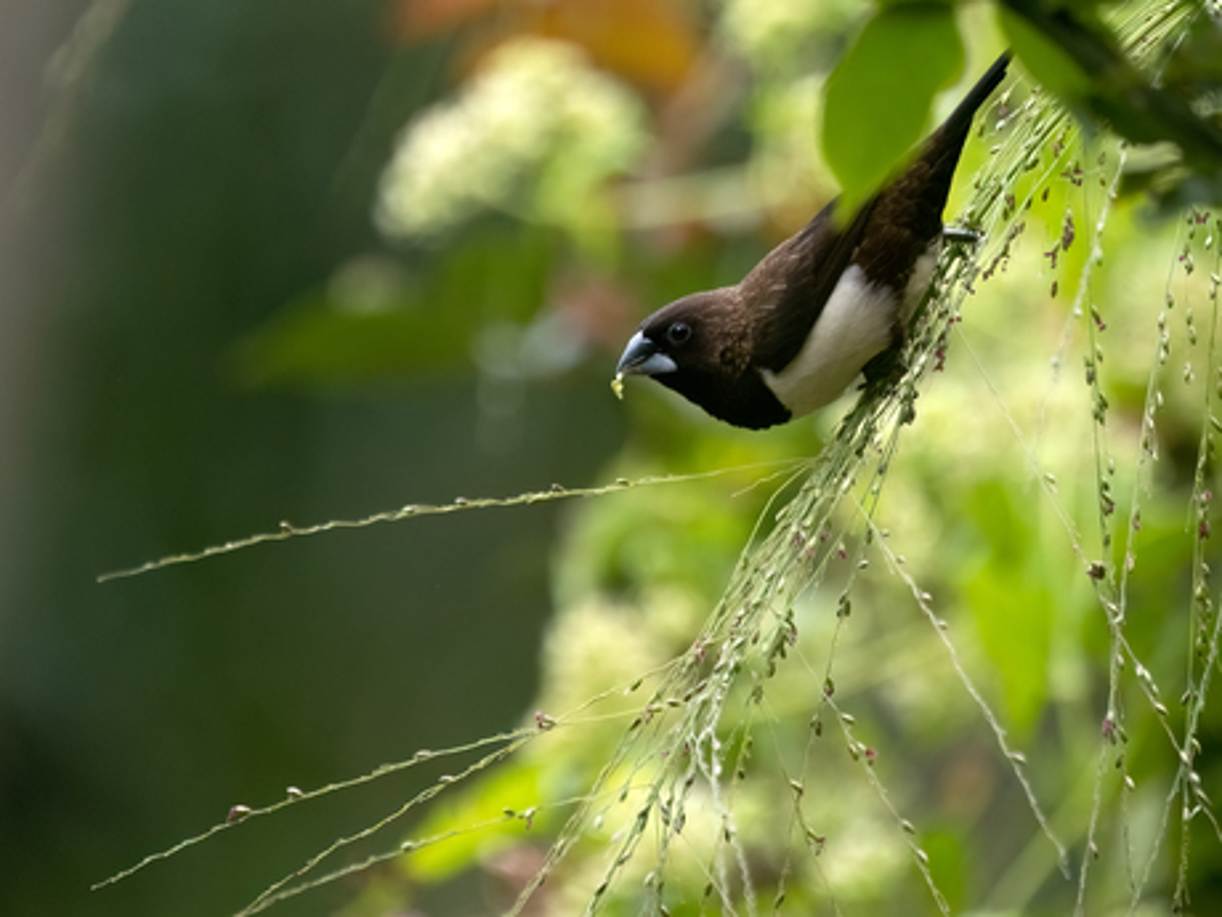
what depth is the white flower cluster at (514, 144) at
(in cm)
Its depth is about 54.7cm.
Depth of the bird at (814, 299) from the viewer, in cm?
It's roughly 43.3cm from the lens.
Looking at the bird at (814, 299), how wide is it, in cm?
Best guess: 3.5cm.
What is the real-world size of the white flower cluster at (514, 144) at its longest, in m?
It's about 0.075m long.
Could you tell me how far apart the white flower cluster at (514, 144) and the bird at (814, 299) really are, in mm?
That's roughly 144mm.
